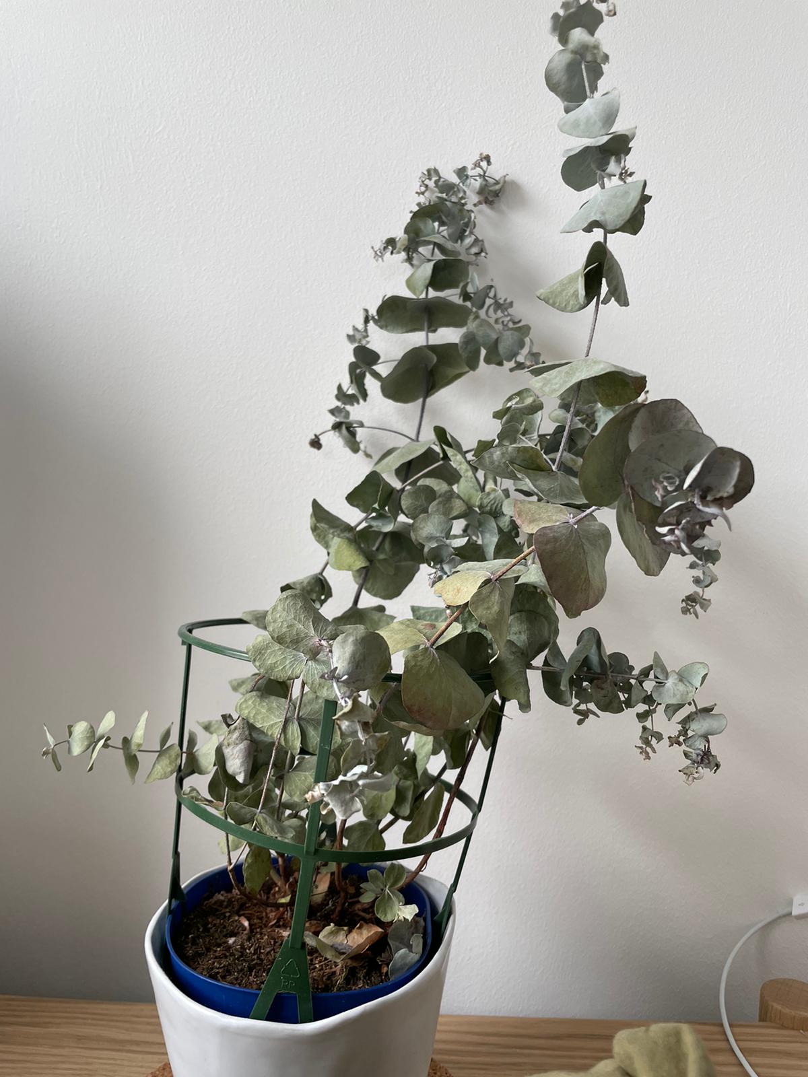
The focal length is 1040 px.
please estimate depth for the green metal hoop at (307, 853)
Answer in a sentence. The camera is 52.2 centimeters from the green metal hoop at (307, 853).
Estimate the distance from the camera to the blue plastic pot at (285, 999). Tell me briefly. Maybe 54.8 centimeters.
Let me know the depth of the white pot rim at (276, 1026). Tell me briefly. 53.7 centimeters or so.
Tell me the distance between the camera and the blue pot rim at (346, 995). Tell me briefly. 55.6 centimeters, roughly.
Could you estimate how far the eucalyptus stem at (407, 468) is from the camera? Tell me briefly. Maybe 69.4 centimeters.
